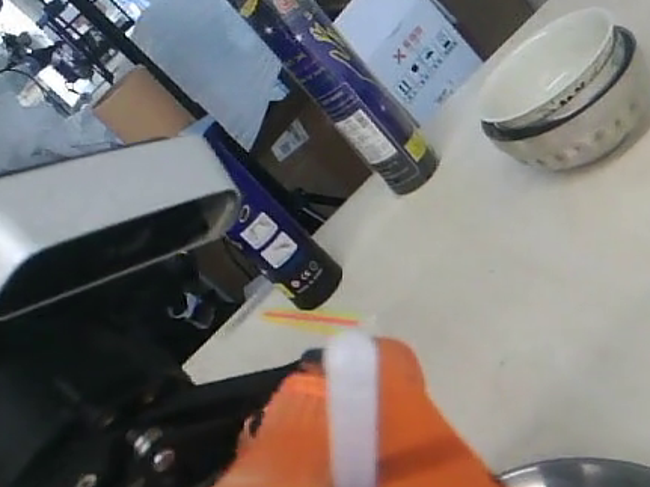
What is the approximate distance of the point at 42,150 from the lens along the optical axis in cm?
192.6

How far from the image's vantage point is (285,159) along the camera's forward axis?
180.9 centimetres

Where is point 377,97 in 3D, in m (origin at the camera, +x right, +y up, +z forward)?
(0.053, 0.147, 0.737)

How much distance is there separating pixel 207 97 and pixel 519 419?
4.955ft

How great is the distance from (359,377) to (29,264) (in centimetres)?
10.4

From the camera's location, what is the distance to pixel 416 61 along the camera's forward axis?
62.65 inches

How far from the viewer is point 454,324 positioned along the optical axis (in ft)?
1.88

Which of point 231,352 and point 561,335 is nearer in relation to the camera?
point 561,335

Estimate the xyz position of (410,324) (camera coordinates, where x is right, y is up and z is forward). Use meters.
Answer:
(0.071, -0.067, 0.613)

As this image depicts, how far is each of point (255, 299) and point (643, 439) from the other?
1.761 ft

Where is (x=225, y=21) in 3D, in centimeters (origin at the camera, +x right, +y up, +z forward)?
(-26.0, 57.9, 192.2)

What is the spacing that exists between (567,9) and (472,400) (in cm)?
51.7

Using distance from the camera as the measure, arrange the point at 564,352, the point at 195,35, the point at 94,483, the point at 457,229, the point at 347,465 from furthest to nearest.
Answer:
the point at 195,35
the point at 457,229
the point at 564,352
the point at 94,483
the point at 347,465

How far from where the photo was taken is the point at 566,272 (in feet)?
1.72

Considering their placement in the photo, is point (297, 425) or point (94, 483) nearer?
point (297, 425)

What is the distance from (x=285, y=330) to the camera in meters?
0.76

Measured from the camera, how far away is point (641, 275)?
472 mm

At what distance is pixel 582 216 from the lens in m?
0.55

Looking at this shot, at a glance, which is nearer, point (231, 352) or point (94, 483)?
point (94, 483)

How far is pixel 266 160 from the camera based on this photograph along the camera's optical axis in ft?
5.92

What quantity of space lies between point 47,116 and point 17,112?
0.290ft

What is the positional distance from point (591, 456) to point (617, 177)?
0.763 ft

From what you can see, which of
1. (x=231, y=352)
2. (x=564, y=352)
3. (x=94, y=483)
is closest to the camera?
(x=94, y=483)
